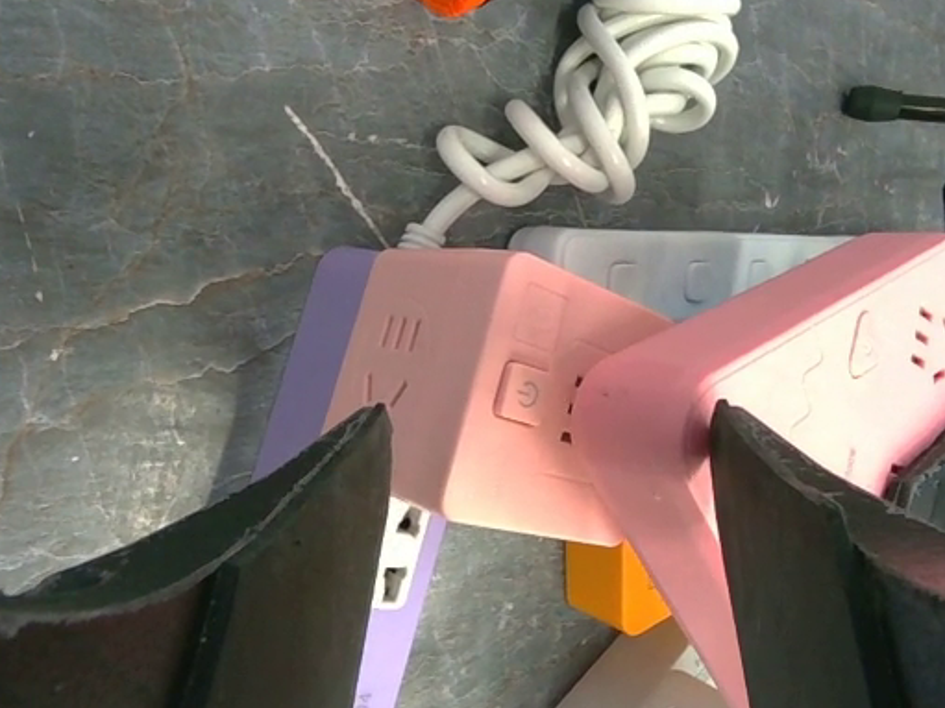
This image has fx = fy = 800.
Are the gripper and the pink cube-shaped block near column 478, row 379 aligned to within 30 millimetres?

yes

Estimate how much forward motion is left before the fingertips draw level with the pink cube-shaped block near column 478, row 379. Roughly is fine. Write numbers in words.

fifteen millimetres

